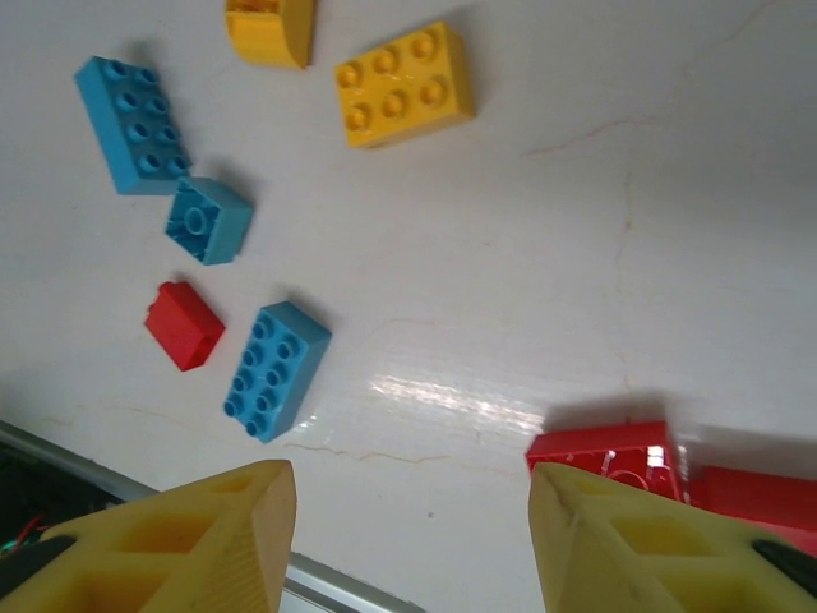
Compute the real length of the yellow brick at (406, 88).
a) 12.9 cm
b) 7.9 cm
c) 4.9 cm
c
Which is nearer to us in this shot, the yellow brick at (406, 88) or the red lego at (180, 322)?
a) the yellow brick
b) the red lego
a
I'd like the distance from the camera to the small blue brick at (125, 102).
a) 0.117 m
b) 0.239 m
b
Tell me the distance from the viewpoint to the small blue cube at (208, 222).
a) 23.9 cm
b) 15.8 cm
a
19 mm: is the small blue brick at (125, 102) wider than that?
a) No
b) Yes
b
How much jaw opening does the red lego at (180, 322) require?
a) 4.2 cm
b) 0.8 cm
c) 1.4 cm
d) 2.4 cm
a
